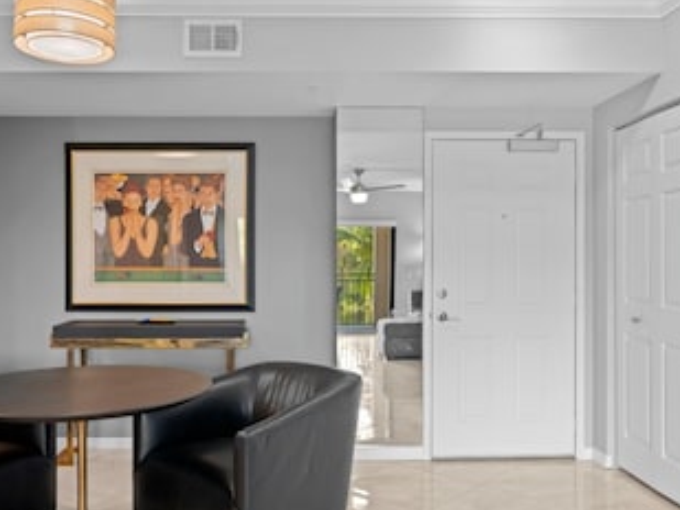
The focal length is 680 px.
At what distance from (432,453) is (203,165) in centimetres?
234

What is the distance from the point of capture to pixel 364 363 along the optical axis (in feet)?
13.6

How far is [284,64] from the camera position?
132 inches

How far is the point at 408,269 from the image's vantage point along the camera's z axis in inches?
166

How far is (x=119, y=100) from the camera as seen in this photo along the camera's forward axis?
3.84 meters

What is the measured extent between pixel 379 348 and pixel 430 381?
382 millimetres

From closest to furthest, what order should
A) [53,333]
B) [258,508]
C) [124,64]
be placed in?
1. [258,508]
2. [124,64]
3. [53,333]

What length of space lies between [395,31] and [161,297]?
2.23 metres

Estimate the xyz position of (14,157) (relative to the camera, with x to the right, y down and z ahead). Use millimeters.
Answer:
(-2153, -645, 4311)

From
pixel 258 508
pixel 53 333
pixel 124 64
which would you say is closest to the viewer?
pixel 258 508

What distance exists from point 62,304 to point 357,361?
1964 millimetres

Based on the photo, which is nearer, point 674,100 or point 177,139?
point 674,100

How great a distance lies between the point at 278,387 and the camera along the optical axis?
124 inches

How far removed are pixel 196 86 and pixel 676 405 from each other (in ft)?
9.74

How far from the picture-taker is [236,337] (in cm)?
402

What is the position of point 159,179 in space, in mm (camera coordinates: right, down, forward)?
(-1192, -498, 4364)

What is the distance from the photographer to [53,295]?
4323mm

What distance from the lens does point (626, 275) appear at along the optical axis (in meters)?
3.98

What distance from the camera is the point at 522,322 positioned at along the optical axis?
428cm

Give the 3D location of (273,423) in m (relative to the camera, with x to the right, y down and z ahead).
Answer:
(-0.25, 0.62, 2.49)

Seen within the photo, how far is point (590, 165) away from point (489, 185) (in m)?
0.63

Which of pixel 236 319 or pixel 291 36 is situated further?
pixel 236 319

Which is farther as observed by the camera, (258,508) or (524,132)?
(524,132)
